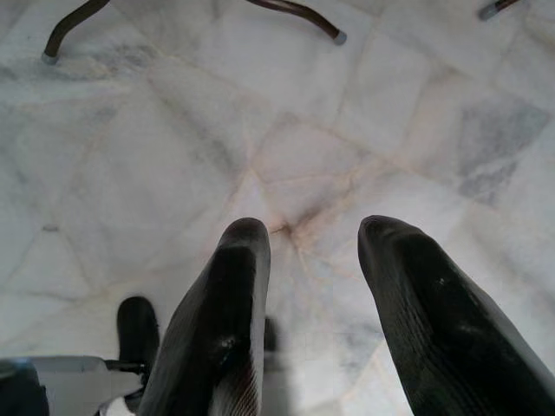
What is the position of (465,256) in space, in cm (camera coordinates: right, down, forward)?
(35.3, 9.5, 66.1)

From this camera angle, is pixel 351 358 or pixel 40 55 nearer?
pixel 351 358

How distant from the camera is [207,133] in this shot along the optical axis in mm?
711

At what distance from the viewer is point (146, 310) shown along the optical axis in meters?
0.639

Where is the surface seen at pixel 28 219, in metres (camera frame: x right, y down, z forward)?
(-0.489, 0.027, 0.682)

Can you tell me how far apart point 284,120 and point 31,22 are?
626 millimetres

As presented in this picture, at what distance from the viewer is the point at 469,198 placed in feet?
2.239

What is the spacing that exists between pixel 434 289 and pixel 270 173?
2.086 feet

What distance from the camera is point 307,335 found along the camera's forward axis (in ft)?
2.074

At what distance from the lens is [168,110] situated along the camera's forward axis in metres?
0.724

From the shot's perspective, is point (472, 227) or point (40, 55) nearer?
point (472, 227)

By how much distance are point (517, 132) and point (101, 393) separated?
838 mm

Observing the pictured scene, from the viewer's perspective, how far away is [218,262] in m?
0.071

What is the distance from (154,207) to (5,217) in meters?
0.295

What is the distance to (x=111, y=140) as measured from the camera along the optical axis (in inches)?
28.01

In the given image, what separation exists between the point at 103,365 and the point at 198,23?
69.5 centimetres

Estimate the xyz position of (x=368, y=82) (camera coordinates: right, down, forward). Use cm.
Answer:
(19.0, -25.8, 73.4)

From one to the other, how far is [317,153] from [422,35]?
373 millimetres

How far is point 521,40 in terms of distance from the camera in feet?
2.566

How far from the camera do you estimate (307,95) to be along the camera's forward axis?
727 millimetres

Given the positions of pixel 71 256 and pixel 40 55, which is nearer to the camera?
pixel 71 256
